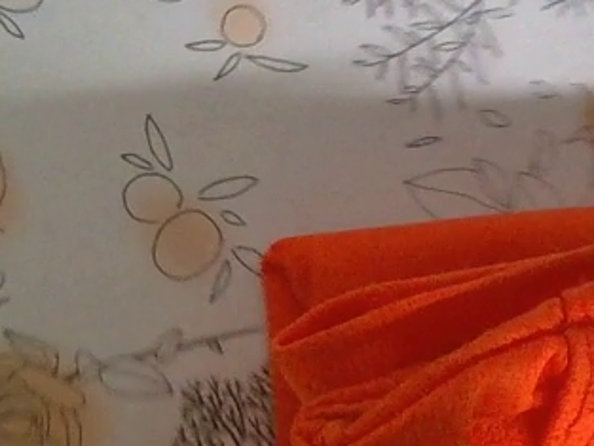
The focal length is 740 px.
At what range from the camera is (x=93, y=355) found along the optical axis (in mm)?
126

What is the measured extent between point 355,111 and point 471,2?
0.128ft

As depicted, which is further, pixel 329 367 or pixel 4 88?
pixel 4 88

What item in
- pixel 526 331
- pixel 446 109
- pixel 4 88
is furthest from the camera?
pixel 446 109

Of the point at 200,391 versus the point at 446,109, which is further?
the point at 446,109

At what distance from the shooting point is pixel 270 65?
0.141m

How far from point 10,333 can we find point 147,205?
2.9cm

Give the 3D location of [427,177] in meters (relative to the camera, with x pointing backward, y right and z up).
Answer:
(-0.150, 0.027, 0.009)

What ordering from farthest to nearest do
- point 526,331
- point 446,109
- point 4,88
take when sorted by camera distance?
point 446,109 > point 4,88 > point 526,331

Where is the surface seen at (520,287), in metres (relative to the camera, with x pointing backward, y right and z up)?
(-0.096, 0.030, -0.009)

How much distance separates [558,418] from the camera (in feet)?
0.289

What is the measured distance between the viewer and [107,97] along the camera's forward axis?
0.429ft

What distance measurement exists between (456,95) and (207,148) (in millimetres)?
55

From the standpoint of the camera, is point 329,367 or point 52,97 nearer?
point 329,367

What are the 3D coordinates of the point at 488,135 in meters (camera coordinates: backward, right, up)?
(-0.156, 0.041, 0.019)

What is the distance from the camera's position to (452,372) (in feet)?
0.268

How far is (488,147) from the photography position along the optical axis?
6.13 inches

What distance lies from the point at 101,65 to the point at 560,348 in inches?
3.52

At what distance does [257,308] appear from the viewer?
13.6 cm

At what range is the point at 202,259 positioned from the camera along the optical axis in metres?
0.133

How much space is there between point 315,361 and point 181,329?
0.152ft

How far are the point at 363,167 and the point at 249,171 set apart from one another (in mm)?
23

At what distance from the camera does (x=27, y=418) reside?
0.122 m
